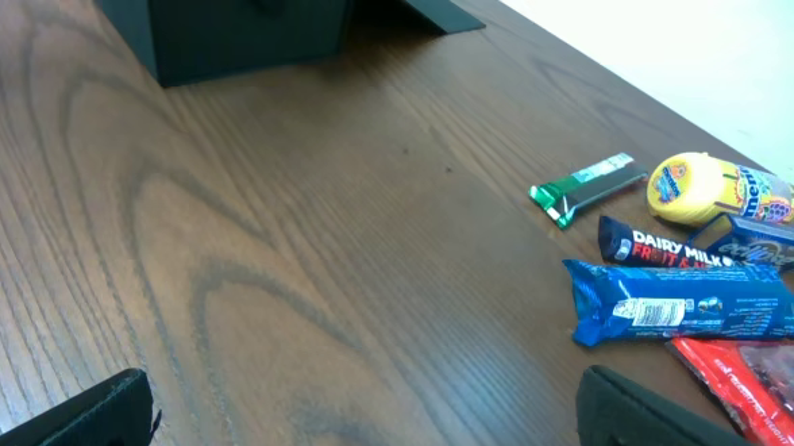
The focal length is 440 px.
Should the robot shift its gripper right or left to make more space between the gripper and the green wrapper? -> left
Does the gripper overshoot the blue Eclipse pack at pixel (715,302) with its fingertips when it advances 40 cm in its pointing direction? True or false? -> true
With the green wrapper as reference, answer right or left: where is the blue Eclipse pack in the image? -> right
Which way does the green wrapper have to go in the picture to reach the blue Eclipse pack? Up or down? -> down
